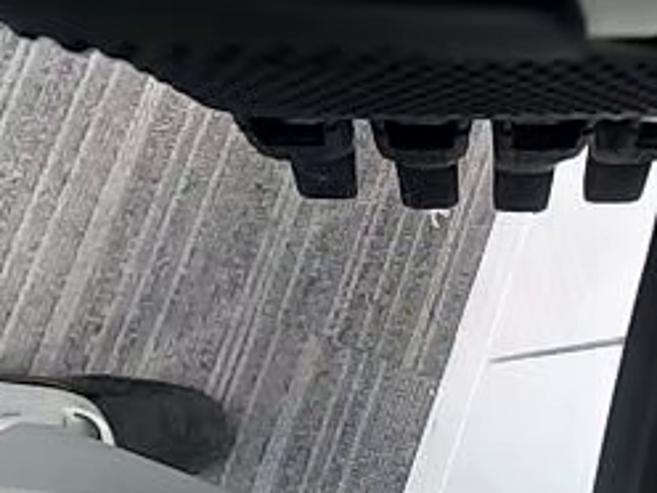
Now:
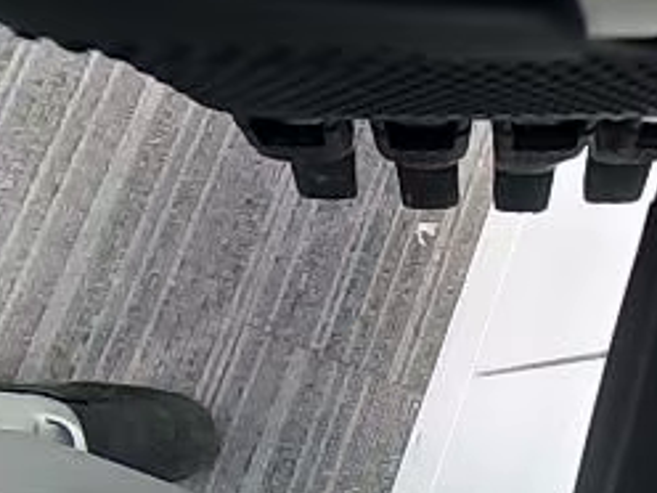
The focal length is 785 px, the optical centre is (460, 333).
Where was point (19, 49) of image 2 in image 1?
[22, 44]
